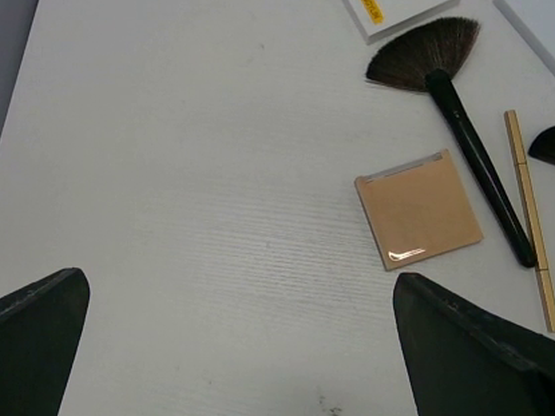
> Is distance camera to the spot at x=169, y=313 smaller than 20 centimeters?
no
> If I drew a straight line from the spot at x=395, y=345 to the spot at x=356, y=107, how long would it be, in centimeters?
about 16.9 centimeters
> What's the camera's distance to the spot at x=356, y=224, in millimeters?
about 362 millimeters
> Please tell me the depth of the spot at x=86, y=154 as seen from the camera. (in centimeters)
about 39.1 centimeters
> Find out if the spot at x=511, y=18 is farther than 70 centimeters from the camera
no
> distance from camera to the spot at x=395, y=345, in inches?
about 13.4 inches
